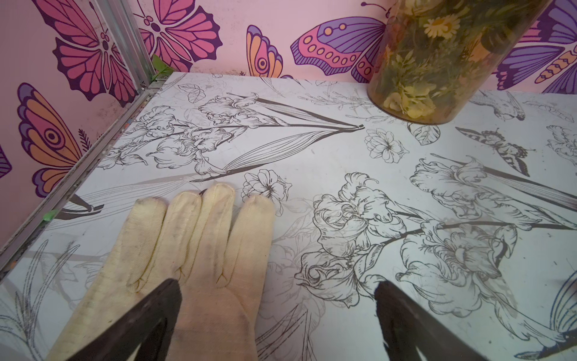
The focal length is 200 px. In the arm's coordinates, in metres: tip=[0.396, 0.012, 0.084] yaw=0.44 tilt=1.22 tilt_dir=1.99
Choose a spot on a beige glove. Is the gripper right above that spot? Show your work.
Beige glove: pixel (181, 245)
Going straight down, the gripper lands at: (276, 323)
Offset right in the image: about -0.080 m
Offset up in the image: about 0.050 m
Image right, in the arm's axes = (cos(yaw), sin(yaw)) = (cos(0.44), sin(0.44)) = (0.905, 0.426)
Image up, in the arm's axes = (-sin(yaw), cos(yaw)) = (-0.426, 0.905)
Move = offset right * image right + offset up * image up = -0.080 * (0.905, 0.426) + 0.050 * (-0.426, 0.905) = (-0.094, 0.011) m
Target = tip + move = (0.396, 0.012) + (-0.094, 0.011) = (0.302, 0.023) m
Distance to move = sqrt((-0.094)^2 + 0.011^2) = 0.095 m
Lined up (within 0.02 m)? 0.095 >= 0.02, so no
